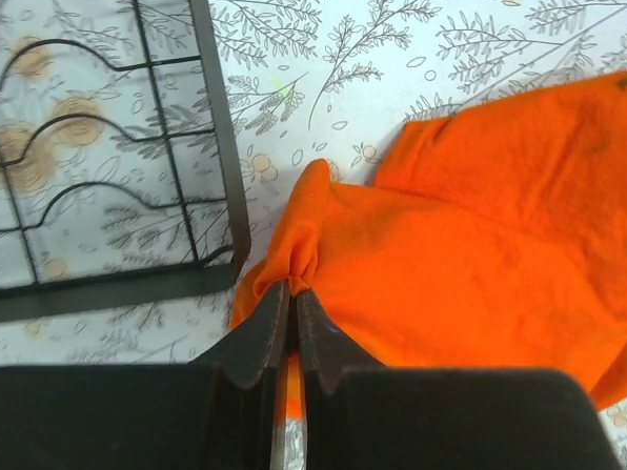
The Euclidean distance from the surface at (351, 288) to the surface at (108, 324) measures 15.4cm.
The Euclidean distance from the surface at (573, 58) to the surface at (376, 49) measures 11.9cm.
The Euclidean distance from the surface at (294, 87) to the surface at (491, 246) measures 14.3cm.
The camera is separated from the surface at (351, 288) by 21.7cm.
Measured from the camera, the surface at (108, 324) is 25.0cm away.
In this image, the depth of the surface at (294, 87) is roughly 23.4cm.
